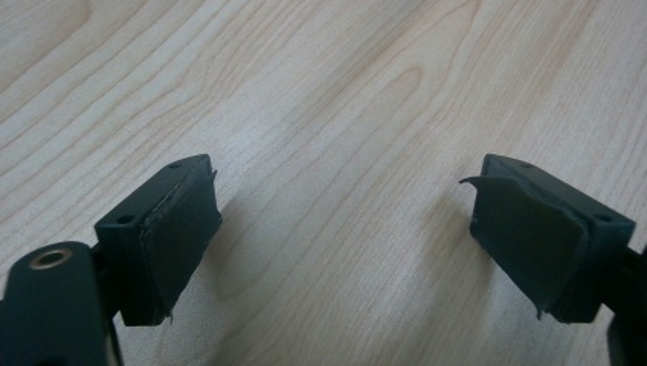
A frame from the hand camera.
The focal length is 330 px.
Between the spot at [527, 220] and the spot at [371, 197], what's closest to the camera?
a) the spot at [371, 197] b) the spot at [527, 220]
b)

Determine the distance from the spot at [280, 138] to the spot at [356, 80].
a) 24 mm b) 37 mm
b)

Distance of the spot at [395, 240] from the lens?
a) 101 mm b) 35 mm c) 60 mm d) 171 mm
a)

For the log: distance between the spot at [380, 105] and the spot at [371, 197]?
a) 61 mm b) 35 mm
b)

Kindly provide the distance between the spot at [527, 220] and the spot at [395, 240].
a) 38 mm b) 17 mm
a)

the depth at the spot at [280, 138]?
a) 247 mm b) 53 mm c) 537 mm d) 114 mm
d)

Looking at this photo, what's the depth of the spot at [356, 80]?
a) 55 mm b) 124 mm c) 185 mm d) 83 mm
b)

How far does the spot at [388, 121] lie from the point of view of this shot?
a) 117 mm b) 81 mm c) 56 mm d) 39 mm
a)

